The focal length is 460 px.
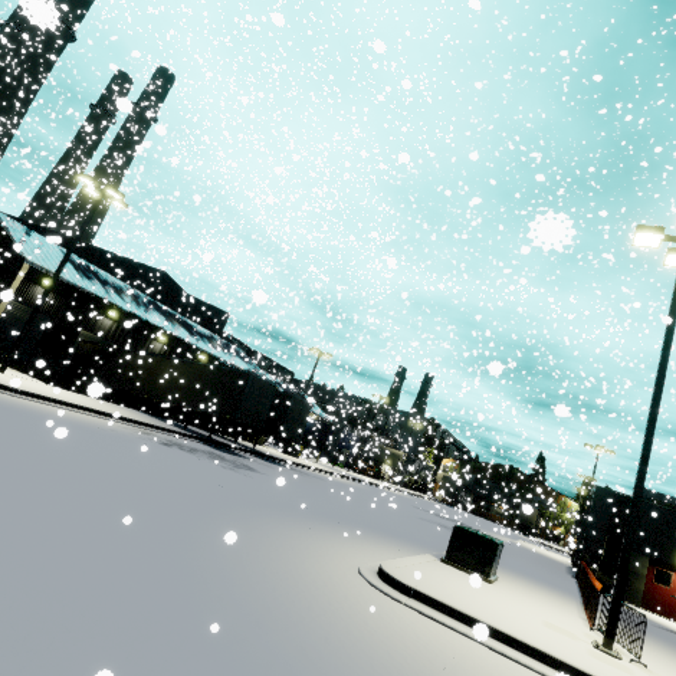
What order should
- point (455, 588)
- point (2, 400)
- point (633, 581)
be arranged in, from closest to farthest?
point (455, 588) < point (2, 400) < point (633, 581)

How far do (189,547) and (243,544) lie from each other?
1.49m

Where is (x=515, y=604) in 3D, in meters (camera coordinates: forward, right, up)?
(10.63, 4.25, -6.36)

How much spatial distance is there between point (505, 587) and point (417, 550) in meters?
3.56

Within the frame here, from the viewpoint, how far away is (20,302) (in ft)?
101

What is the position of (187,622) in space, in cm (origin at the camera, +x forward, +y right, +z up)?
(494, -156, -300)

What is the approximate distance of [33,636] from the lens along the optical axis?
12.7 feet

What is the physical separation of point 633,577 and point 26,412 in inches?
1078

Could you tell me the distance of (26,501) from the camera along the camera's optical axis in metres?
6.96

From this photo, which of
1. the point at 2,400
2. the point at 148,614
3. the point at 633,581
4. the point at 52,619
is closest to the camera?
the point at 52,619

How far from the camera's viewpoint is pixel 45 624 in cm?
407

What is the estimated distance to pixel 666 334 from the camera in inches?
419

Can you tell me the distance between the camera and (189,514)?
9.52 meters

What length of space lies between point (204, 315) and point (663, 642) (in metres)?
38.6

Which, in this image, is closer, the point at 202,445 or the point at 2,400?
the point at 2,400

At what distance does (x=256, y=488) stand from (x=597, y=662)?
37.2 feet

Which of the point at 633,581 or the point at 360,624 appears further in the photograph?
the point at 633,581

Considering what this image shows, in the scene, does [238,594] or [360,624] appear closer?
[238,594]

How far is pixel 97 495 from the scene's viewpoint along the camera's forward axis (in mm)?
8560

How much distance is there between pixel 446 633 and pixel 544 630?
2.94 m

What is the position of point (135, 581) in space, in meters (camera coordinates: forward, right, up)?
(5.49, -2.32, -2.84)

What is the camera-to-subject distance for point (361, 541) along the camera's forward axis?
13363mm

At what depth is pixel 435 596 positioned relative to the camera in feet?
28.1
